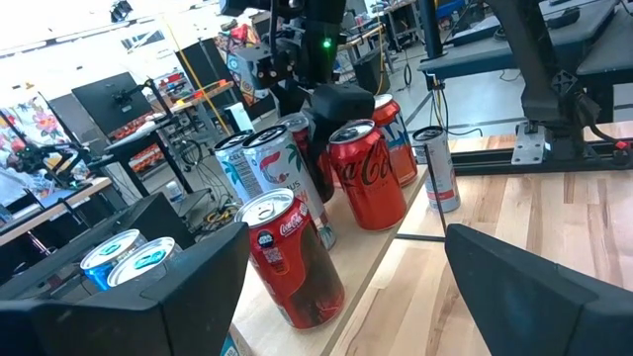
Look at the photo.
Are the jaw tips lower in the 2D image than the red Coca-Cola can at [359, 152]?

Yes.

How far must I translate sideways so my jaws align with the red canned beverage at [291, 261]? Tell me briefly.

0.03 m left.

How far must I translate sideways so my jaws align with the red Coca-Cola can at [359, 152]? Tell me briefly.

0.03 m right.

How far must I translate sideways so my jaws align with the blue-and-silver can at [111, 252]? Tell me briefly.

0.19 m left.

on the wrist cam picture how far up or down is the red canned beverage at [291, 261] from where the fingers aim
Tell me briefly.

Roughly 0.09 m down.

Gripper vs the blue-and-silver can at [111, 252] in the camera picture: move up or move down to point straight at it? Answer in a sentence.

Move down in the image.

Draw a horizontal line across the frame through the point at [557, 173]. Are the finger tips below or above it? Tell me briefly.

The finger tips appear below the point at [557, 173] in the frame.

